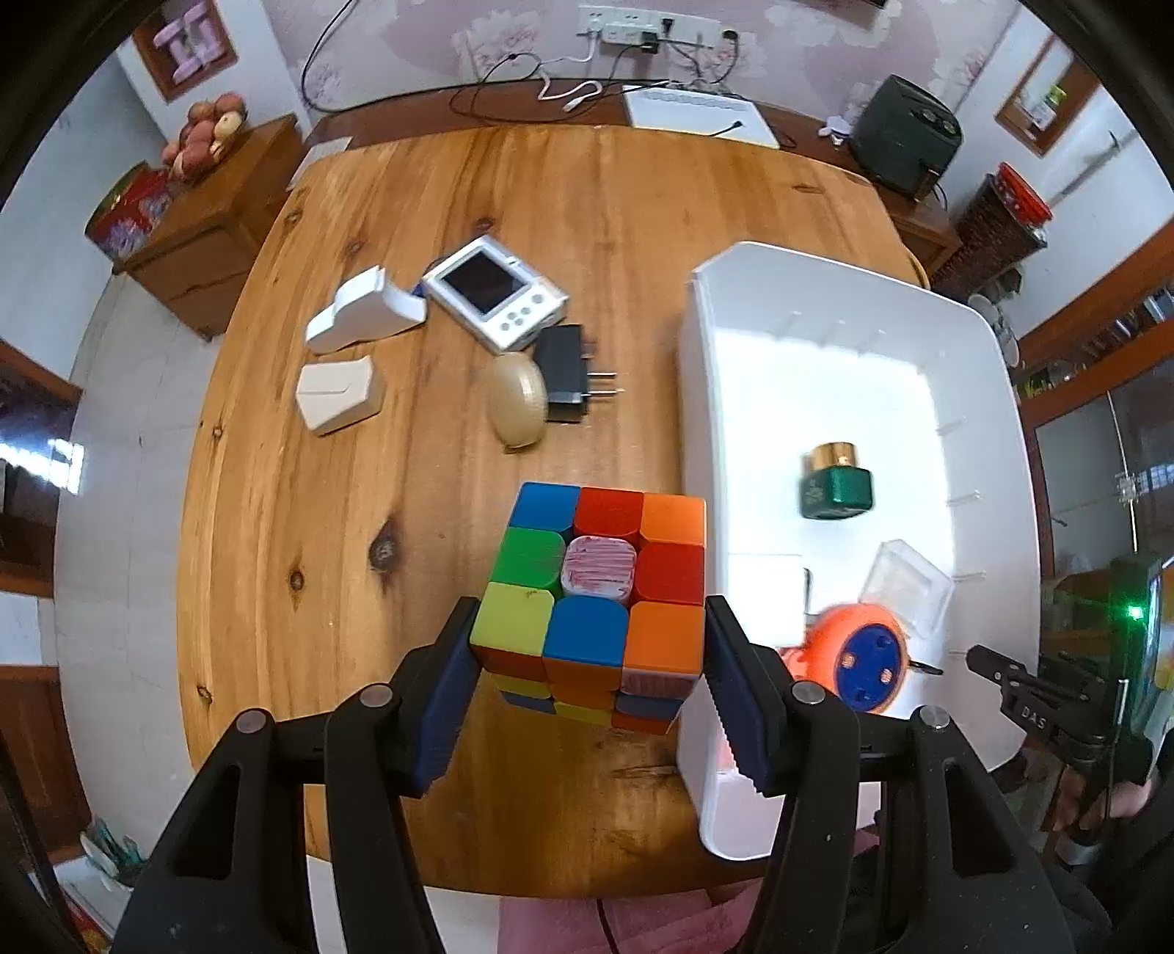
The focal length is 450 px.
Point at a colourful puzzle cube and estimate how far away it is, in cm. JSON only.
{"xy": [598, 580], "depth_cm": 10.7}
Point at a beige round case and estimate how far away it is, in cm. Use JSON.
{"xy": [518, 401], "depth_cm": 23.1}
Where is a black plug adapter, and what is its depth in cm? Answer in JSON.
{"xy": [563, 372], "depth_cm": 25.7}
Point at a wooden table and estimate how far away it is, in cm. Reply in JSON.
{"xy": [409, 220], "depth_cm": 31.2}
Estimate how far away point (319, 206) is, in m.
0.318
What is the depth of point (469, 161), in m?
0.332
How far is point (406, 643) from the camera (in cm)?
24.1
